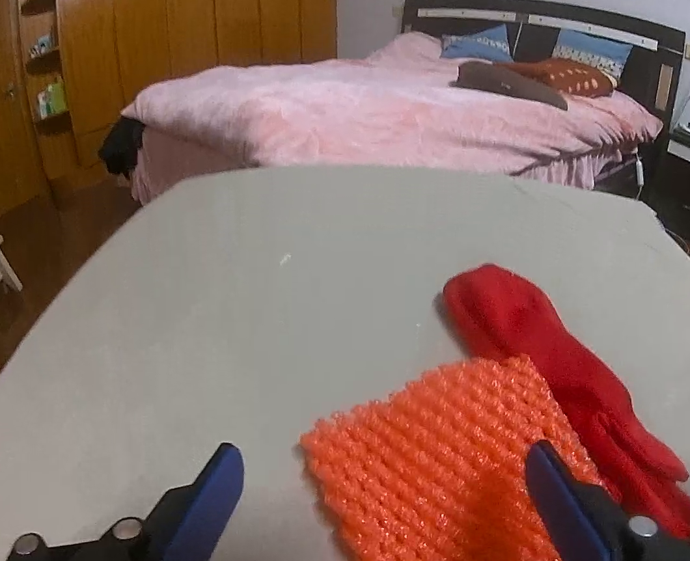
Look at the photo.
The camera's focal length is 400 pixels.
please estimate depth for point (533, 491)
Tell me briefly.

About 9.0 centimetres.

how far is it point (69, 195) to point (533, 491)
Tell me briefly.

Estimated: 311.0 centimetres.

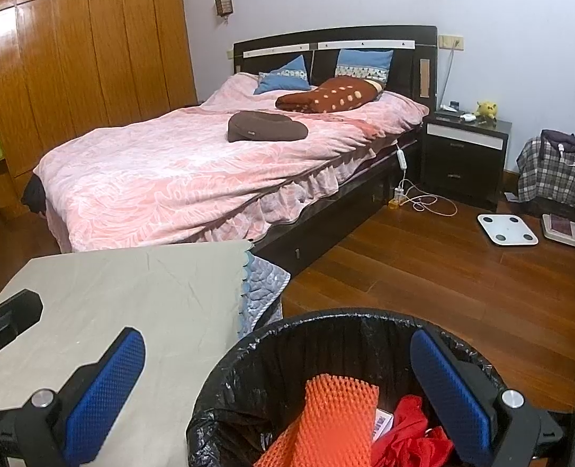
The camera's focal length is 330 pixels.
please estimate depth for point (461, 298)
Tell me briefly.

About 107.8 centimetres.

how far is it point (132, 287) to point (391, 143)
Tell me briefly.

Estimated: 144.2 centimetres.

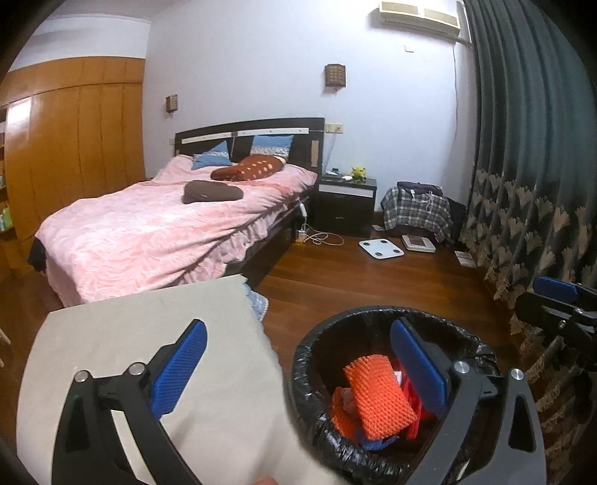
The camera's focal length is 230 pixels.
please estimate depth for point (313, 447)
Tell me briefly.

About 19.5 centimetres.

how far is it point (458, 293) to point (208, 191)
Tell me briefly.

Estimated: 160.4 centimetres.

